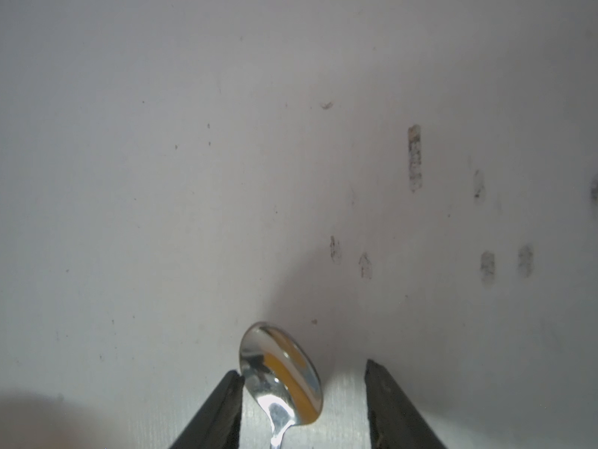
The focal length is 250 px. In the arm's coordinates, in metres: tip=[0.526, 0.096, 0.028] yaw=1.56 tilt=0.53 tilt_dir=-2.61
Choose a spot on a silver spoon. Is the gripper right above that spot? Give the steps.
Silver spoon: at (280, 365)
Spot straight below the gripper: (296, 374)
Error right in the image: about -0.006 m
Error up in the image: about 0.002 m
Image right, in the arm's axes = (cos(yaw), sin(yaw)) = (cos(1.56), sin(1.56)) = (0.011, 1.000)
Image up, in the arm's axes = (-sin(yaw), cos(yaw)) = (-1.000, 0.011)
Move = error right * image right + error up * image up = -0.006 * (0.011, 1.000) + 0.002 * (-1.000, 0.011) = (-0.002, -0.006) m
New position = tip + move = (0.526, 0.096) + (-0.002, -0.006) = (0.524, 0.090) m
Length of the move = sqrt((-0.002)^2 + (-0.006)^2) = 0.006 m
Lined up (within 0.02 m)? 0.006 < 0.02, so yes
